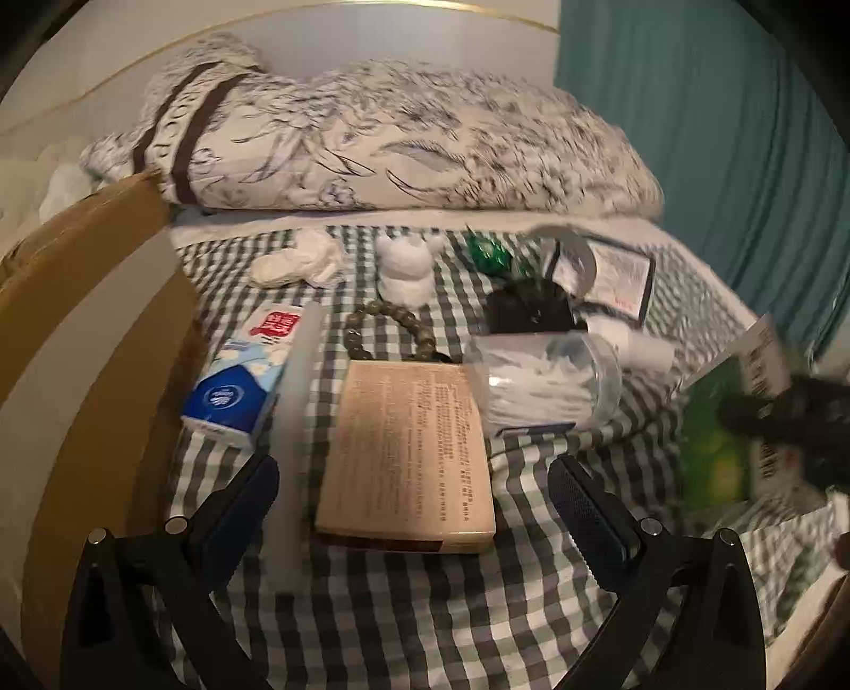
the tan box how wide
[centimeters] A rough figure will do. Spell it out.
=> seven centimetres
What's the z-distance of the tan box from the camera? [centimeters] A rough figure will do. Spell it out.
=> fourteen centimetres
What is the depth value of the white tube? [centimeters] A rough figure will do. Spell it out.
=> nineteen centimetres
